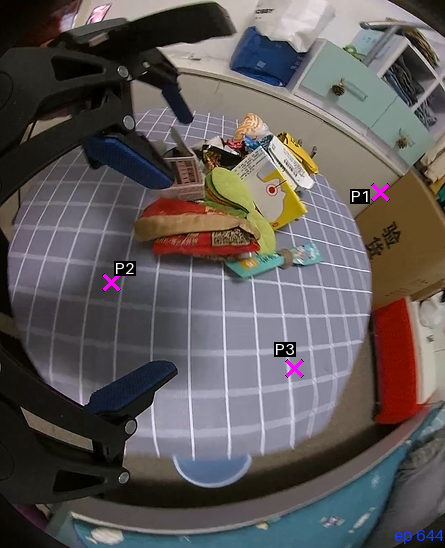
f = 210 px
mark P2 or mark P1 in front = mark P2
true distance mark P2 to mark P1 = 115.8 cm
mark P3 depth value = 19.7 cm
